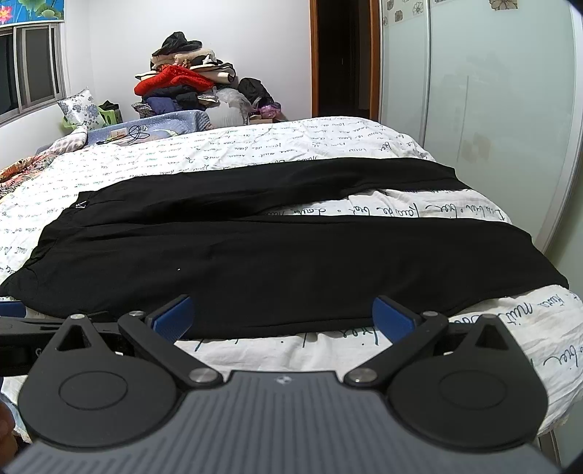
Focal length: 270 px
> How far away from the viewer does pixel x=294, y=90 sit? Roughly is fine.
About 2.58 metres from the camera.
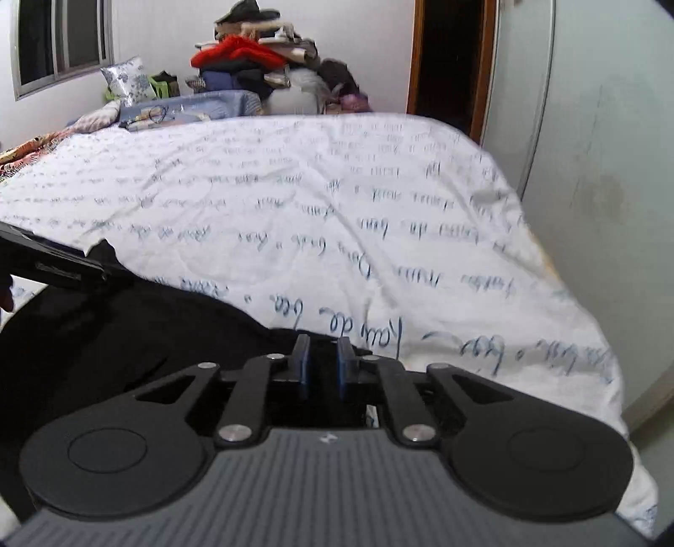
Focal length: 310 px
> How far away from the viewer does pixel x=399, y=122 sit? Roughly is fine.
About 0.62 metres from the camera.
